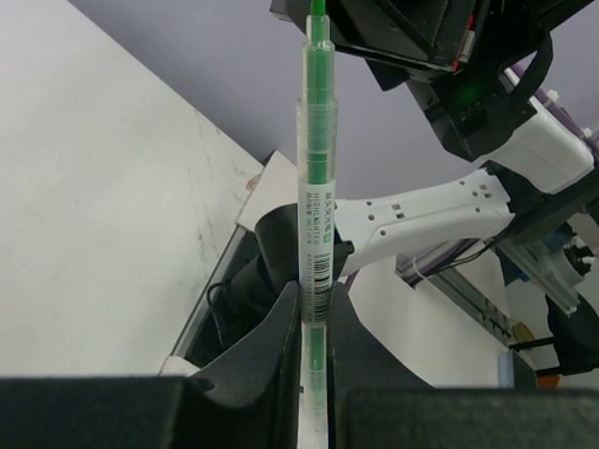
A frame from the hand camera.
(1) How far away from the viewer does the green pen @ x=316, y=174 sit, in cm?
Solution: 12.0
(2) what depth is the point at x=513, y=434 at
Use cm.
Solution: 3.1
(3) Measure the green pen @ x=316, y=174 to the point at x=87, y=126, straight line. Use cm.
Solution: 48.5
